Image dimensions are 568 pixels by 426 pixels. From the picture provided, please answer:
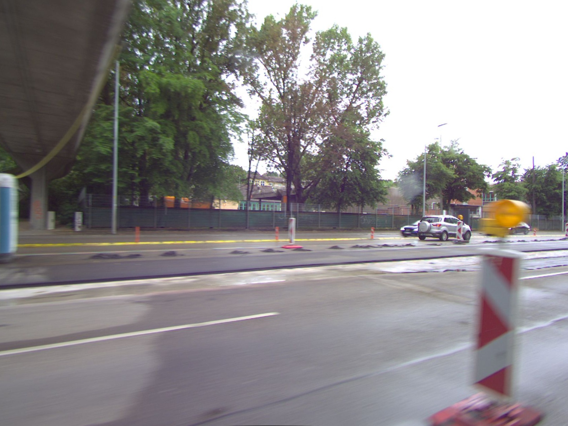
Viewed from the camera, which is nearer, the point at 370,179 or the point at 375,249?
the point at 375,249

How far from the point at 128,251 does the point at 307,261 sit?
615cm

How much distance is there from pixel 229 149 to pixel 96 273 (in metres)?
19.9

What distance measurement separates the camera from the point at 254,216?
96.9 feet

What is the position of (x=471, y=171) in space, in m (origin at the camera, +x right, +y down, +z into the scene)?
(22.12, -4.71, 42.11)

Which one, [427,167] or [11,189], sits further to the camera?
[427,167]

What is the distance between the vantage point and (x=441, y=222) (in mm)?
22382

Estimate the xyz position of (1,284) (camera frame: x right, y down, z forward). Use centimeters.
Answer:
(-549, 133, 661)

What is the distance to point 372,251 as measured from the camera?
13.4m

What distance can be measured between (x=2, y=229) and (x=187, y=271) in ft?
16.7

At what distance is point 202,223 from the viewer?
27.2 meters

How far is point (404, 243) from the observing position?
665 inches

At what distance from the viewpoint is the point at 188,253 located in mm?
11703

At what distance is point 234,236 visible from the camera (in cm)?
1946

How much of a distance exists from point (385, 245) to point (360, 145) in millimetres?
18748

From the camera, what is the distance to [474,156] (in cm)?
4194

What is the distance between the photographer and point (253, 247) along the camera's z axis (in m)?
13.9

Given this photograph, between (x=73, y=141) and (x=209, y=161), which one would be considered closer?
(x=73, y=141)

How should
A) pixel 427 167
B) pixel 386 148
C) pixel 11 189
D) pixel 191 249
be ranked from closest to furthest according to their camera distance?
pixel 11 189 → pixel 191 249 → pixel 386 148 → pixel 427 167

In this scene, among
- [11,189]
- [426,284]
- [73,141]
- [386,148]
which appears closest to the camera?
[426,284]

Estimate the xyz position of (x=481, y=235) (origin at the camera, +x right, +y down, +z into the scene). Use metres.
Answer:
(11.74, 1.29, 21.22)

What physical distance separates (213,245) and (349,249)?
18.0 ft

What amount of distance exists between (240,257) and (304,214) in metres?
21.9
